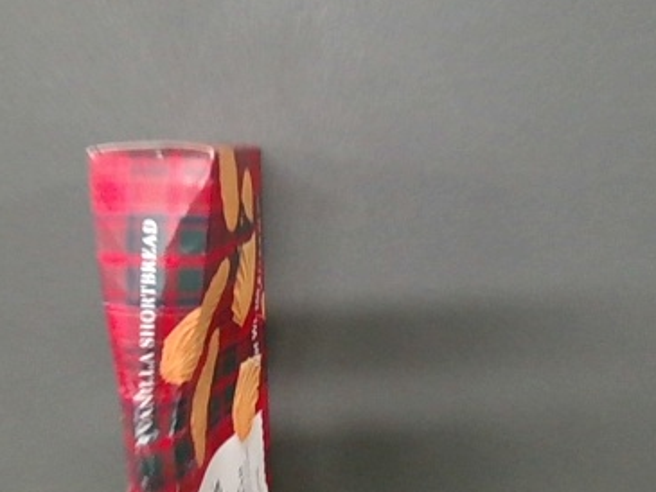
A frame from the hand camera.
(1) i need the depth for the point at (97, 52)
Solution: Along the camera's viewing axis, the point at (97, 52) is 315 mm out.
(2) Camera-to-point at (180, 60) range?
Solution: The camera sees the point at (180, 60) at a depth of 316 mm.
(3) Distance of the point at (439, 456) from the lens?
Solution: The point at (439, 456) lies at roughly 338 mm from the camera.
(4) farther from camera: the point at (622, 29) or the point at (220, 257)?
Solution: As for the point at (622, 29) and the point at (220, 257), the farther away is the point at (622, 29).
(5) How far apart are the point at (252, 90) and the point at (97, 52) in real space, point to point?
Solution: Measured in 3D, the distance from the point at (252, 90) to the point at (97, 52) is 72 mm.
